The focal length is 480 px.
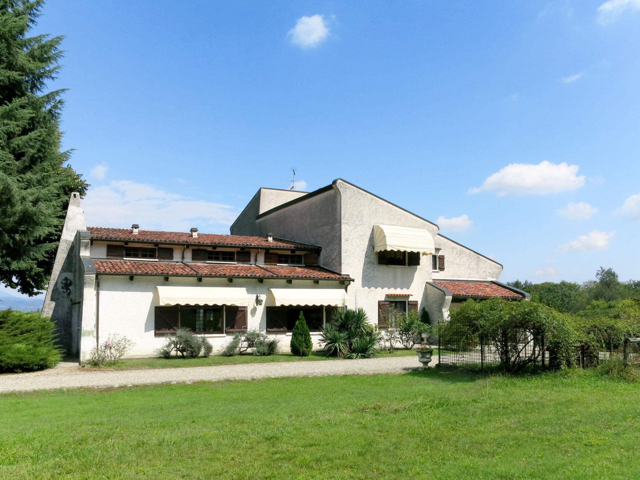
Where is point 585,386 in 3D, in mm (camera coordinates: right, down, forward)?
(6899, 3810, 12469)

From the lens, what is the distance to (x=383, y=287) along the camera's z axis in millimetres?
27609

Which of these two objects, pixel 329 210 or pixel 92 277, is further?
pixel 329 210

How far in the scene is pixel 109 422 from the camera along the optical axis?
916 cm

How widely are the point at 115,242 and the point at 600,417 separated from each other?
2192 cm

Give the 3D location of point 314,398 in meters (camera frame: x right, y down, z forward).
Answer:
(-0.14, 3.84, 11.61)

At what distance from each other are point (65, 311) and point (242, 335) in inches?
383

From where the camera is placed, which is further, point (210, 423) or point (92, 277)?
point (92, 277)

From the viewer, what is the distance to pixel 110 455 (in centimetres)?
696

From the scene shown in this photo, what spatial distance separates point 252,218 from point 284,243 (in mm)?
10796

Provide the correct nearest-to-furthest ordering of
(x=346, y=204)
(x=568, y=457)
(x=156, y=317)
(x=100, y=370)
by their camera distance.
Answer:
1. (x=568, y=457)
2. (x=100, y=370)
3. (x=156, y=317)
4. (x=346, y=204)

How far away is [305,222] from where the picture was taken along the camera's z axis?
30344 mm

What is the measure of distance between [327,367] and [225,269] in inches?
330

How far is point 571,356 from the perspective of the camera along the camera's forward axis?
14453mm

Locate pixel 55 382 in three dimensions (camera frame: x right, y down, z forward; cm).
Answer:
(-828, 448, 1500)

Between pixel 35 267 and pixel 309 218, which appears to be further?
pixel 309 218

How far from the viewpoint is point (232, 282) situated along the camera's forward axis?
77.6 feet

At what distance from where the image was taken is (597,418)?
8.68 metres

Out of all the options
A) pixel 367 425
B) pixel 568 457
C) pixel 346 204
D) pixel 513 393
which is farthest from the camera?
pixel 346 204

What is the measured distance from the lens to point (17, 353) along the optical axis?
17.0 metres

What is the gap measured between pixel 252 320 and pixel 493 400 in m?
14.9

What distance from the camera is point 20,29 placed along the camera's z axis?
2270 cm

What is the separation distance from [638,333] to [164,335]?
18365 mm
